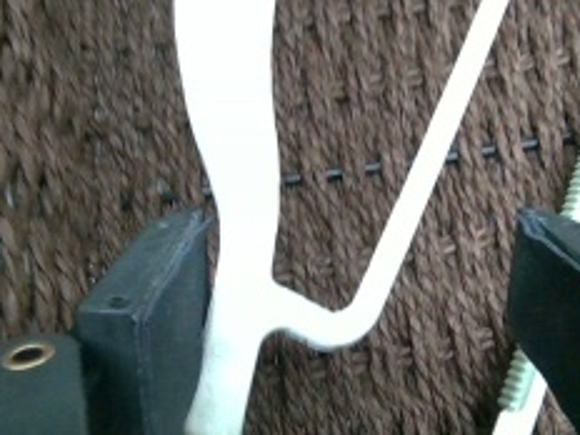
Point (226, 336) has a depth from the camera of 0.10 m.
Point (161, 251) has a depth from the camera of 0.08 m.
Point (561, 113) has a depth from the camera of 0.16 m.
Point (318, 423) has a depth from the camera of 0.14 m.
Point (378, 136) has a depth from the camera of 0.16 m.
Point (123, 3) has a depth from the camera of 0.17 m.
